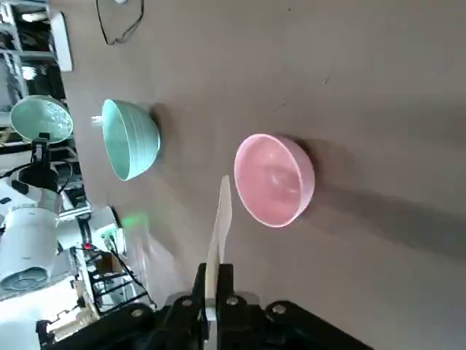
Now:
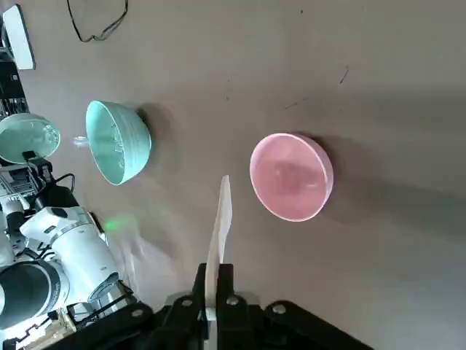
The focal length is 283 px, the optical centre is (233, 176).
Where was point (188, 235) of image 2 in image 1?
[188, 235]
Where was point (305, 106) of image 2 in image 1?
[290, 107]
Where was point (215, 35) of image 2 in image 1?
[213, 36]
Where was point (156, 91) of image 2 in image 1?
[164, 92]
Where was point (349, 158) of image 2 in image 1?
[332, 163]
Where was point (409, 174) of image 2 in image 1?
[390, 183]
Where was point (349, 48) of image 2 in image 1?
[331, 47]
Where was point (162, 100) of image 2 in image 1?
[169, 100]
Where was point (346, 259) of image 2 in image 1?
[329, 272]
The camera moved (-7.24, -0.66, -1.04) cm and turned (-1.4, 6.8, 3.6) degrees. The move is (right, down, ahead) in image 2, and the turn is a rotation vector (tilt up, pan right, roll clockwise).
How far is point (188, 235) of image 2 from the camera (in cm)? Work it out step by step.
In image 1: (188, 235)
Lens distortion: small
Corrected for the turn = (188, 235) rotated by (1.4, -6.8, -3.6) degrees = (157, 233)
Disparity in x = 157 - 188 = -31 px
Pixels from centre = 157 - 233 = -76 px
Depth = (focal length * move right - pixels from centre * move ahead) / disparity = (283 * (-7.24) - (-76) * (-1.04)) / (-31) = (-2048.92 - 79.04) / (-31) = -2127.96 / (-31) = 68.6 cm
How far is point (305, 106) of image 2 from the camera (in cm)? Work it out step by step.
In image 1: (290, 107)
Lens distortion: small
Corrected for the turn = (290, 107) rotated by (1.4, -6.8, -3.6) degrees = (251, 98)
Disparity in x = 251 - 305 = -54 px
Pixels from centre = 251 - 233 = 18 px
Depth = (focal length * move right - pixels from centre * move ahead) / disparity = (283 * (-7.24) - 18 * (-1.04)) / (-54) = (-2048.92 - (-18.72)) / (-54) = -2030.2 / (-54) = 37.6 cm
